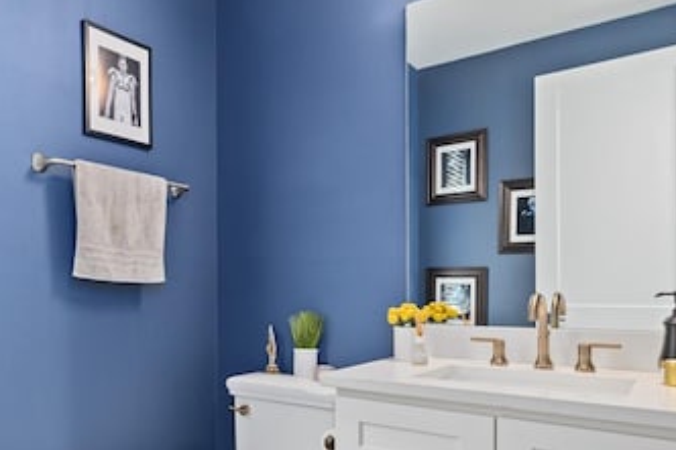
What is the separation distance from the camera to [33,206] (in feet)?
5.51

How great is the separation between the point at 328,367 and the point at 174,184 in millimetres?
882

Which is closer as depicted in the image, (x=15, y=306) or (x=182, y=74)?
(x=15, y=306)

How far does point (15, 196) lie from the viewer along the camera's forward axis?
1.63 m

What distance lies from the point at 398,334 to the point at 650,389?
732mm

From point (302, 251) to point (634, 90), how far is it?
1079 mm

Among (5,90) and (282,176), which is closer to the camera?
(5,90)

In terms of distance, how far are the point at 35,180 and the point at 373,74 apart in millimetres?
1169

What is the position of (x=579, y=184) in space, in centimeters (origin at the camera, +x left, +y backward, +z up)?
(-63, -177, 10)

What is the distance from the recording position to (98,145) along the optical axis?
1.93 m

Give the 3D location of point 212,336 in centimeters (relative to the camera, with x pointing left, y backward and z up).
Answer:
(52, -234, -46)

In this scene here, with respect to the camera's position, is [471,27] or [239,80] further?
[239,80]

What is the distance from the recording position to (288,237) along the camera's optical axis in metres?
2.24

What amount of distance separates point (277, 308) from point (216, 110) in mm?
871

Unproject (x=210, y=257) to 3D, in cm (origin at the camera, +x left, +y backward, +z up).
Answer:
(53, -237, -13)

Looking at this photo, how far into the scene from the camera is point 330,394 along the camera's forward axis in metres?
1.85

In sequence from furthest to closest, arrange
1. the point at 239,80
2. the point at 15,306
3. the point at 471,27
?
the point at 239,80 > the point at 471,27 > the point at 15,306

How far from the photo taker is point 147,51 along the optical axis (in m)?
2.16

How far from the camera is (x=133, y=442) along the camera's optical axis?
75.6 inches

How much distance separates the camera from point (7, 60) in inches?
65.3

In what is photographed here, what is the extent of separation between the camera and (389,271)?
2.04 metres

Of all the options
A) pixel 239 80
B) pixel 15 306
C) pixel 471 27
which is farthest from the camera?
pixel 239 80

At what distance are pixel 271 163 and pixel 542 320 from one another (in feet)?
3.68
